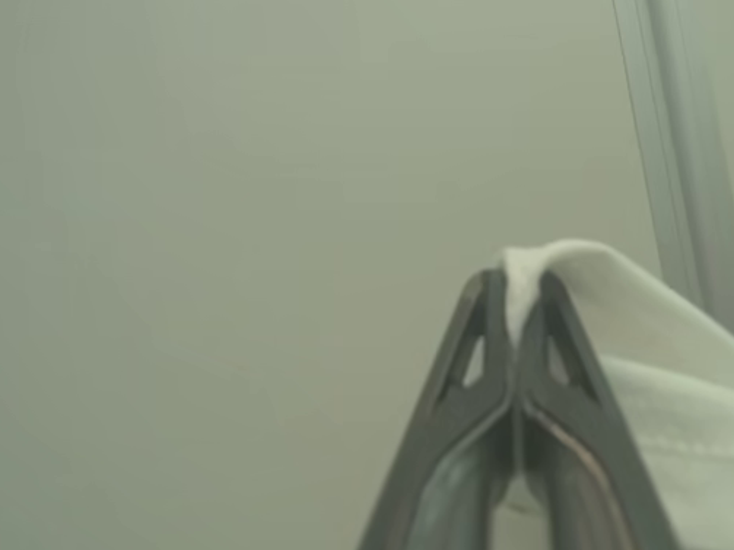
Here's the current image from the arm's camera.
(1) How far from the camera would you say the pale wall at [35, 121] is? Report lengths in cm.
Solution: 40.1 centimeters.
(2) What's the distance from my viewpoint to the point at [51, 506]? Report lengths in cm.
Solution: 39.1 centimeters.
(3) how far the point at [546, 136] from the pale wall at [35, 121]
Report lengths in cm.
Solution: 27.2 centimeters.
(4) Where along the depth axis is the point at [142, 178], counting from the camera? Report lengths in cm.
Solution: 40.0 centimeters.
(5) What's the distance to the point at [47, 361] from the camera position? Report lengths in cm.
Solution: 39.5 centimeters.
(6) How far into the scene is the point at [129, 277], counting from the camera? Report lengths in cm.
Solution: 39.8 centimeters.
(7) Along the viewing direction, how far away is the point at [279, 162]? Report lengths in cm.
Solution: 39.9 centimeters.
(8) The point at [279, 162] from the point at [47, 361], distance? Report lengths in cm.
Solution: 15.0 centimeters.
